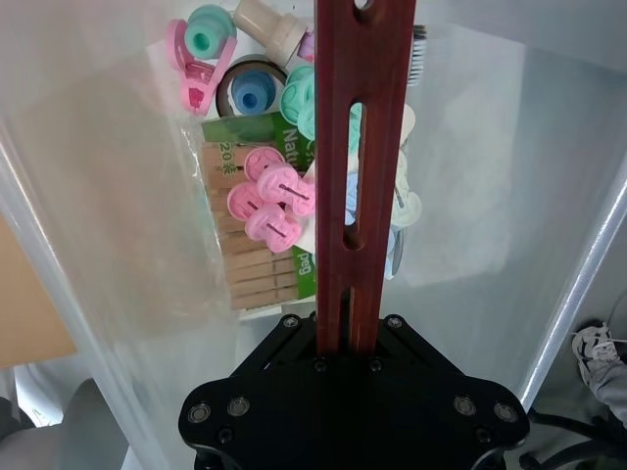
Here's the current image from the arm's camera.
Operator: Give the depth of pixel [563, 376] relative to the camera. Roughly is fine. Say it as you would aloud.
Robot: one hundred thirty-six centimetres
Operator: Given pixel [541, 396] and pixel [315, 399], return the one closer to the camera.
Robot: pixel [315, 399]
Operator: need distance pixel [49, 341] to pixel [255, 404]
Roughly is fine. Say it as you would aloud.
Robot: forty-two centimetres
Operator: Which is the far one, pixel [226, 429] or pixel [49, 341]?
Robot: pixel [49, 341]
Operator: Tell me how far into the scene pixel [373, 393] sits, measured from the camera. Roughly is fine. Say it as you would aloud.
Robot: eleven centimetres
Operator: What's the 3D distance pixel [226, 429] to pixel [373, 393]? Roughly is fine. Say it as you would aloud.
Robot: four centimetres
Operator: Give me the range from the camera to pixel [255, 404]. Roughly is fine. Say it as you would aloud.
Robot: eleven centimetres
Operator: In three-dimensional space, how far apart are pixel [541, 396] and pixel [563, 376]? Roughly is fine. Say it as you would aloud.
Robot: eleven centimetres
